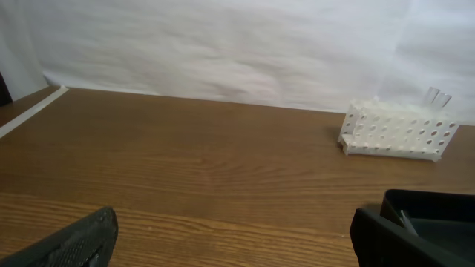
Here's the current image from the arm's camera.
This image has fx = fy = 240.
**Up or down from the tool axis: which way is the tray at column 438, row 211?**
Move the gripper down.

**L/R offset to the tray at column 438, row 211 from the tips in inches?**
Approximately 10.5 in right.

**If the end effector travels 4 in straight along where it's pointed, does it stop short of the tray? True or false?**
True.

